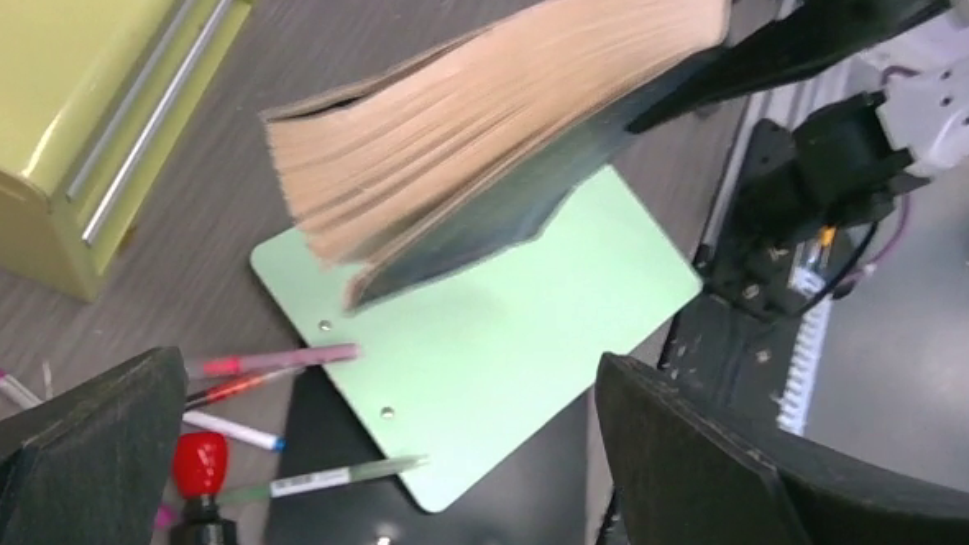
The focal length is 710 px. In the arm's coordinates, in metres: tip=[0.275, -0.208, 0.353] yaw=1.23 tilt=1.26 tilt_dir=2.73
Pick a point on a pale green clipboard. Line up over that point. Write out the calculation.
Pale green clipboard: at (485, 342)
Spot straight below the gripper: (281, 493)
Offset right in the picture ~ 0.142 m
Offset up in the picture ~ 0.111 m
Picture right, in the arm's axes = (cos(yaw), sin(yaw)) = (cos(1.23), sin(1.23)) = (0.334, 0.942)
Picture up, in the arm's axes = (-sin(yaw), cos(yaw)) = (-0.942, 0.334)
Move = offset right * picture right + offset up * picture up = 0.142 * (0.334, 0.942) + 0.111 * (-0.942, 0.334) = (-0.057, 0.171) m
Goal = tip + move = (0.275, -0.208) + (-0.057, 0.171) = (0.218, -0.037) m
Length of the move = sqrt((-0.057)**2 + 0.171**2) = 0.180 m
Lined up before the move (within 0.02 m)? 0.180 >= 0.02, so no
